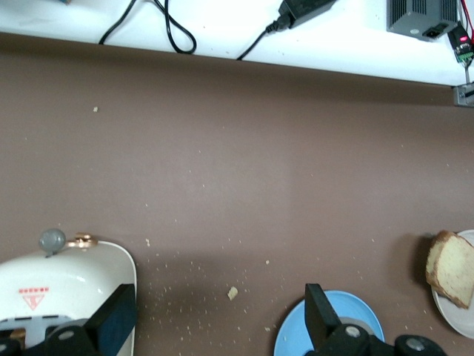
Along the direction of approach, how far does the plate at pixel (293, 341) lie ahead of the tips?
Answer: About 282 millimeters.
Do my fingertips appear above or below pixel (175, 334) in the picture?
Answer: In the picture, the fingertips are above pixel (175, 334).
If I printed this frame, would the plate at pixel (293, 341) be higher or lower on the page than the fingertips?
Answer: The plate at pixel (293, 341) is lower in the frame.
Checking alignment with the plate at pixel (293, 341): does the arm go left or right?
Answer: I'd say right.
